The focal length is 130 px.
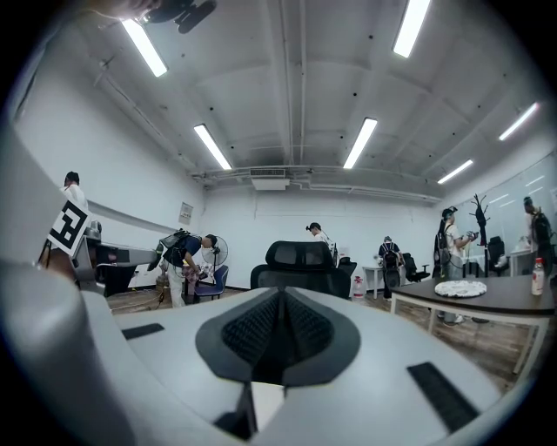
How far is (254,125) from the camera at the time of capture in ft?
7.453

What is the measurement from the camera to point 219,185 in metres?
4.006

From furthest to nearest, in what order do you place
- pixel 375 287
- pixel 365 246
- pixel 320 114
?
pixel 365 246
pixel 375 287
pixel 320 114

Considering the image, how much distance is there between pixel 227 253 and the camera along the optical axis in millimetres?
3345

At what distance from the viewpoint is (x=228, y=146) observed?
9.081 feet

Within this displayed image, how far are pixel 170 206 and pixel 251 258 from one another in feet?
8.102

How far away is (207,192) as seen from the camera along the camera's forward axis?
4019mm

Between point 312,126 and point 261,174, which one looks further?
point 261,174

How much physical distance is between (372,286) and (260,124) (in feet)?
15.243

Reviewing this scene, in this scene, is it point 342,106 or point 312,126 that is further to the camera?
point 312,126

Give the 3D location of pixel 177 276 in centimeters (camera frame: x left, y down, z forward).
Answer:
(139.4, 70.8, 143.9)

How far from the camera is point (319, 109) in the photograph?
1.947 m

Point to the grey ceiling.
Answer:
(296, 78)

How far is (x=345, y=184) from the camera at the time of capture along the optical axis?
3.477 metres

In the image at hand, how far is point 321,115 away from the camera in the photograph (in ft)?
6.789

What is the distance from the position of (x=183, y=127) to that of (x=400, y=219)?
19.699ft

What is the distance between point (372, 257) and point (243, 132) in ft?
14.262

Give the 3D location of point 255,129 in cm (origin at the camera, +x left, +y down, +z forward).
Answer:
(53.6, -195.3, 235.1)
